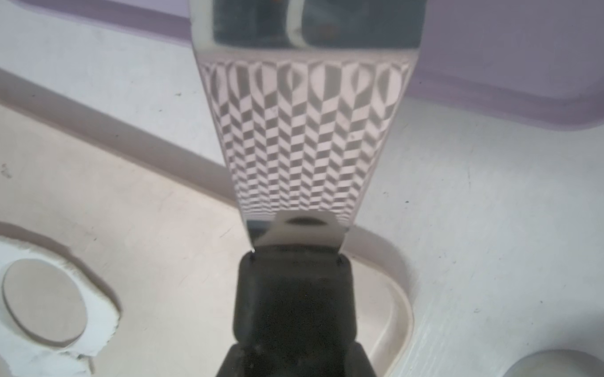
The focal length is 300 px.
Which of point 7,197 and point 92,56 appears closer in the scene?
point 92,56

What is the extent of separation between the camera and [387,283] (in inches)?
6.96

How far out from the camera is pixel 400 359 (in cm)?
19.3

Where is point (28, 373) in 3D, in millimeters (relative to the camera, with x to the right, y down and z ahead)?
(-201, 127, 200)

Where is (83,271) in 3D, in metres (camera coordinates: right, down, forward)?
(-0.140, 0.050, 0.176)

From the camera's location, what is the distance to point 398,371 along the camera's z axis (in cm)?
19.6

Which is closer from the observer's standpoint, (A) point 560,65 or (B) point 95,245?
(A) point 560,65

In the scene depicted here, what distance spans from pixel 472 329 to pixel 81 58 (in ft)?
0.831

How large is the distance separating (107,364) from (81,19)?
0.205 metres

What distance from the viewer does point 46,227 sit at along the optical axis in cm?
16.7

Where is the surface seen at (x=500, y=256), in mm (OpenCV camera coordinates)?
(103, 33, 173)

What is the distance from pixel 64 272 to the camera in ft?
0.575

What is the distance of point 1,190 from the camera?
0.522 ft

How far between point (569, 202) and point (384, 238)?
0.088 meters

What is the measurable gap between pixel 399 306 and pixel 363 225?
5.2 centimetres

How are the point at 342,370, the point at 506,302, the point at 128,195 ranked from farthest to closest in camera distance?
1. the point at 506,302
2. the point at 128,195
3. the point at 342,370

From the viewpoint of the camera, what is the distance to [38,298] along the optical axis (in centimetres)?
18.3

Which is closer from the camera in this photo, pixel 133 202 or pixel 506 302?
pixel 133 202

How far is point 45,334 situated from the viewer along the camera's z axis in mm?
193

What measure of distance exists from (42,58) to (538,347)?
1.015ft

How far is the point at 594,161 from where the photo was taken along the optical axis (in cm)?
15.8

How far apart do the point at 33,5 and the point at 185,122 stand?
0.287ft

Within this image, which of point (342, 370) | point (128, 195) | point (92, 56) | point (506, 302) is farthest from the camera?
point (506, 302)
